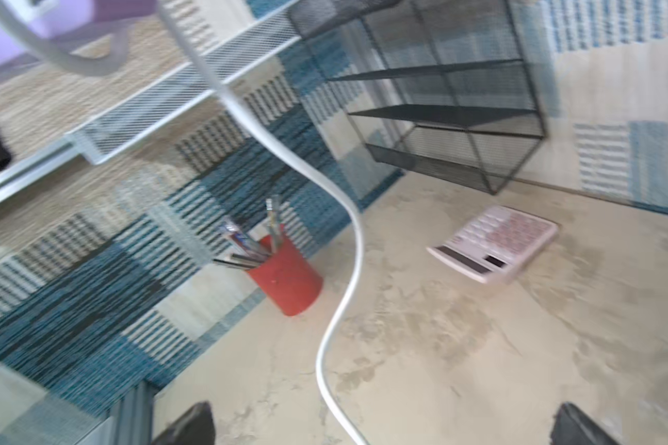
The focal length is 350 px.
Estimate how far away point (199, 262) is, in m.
0.709
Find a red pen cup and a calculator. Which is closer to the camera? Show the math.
Red pen cup: at (285, 275), depth ≈ 58.8 cm
Calculator: at (502, 239), depth ≈ 48.9 cm
Depths: 48.9 < 58.8
Closer: calculator
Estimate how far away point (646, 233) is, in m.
0.414
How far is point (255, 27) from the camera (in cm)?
62.8
